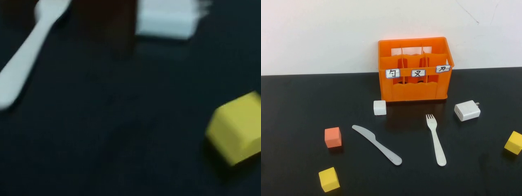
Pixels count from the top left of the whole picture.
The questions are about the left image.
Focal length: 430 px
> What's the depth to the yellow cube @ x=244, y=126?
31.7 centimeters.
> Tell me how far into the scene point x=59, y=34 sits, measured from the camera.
40.6 centimeters.
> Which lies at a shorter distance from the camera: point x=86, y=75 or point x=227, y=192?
Point x=227, y=192.
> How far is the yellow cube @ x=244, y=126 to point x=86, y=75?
14.4 centimeters.
